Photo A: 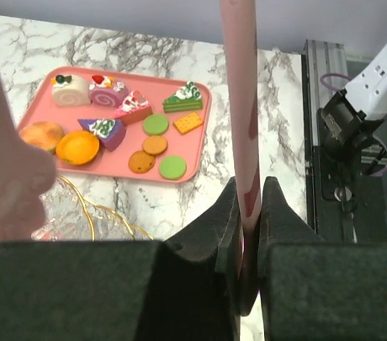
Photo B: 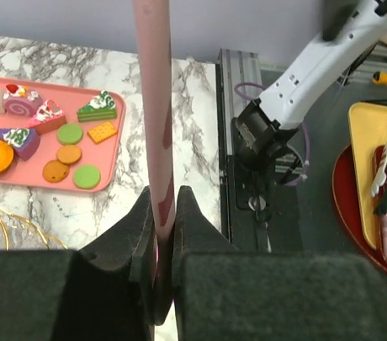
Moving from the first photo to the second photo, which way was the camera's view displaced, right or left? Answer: right
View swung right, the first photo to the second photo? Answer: yes
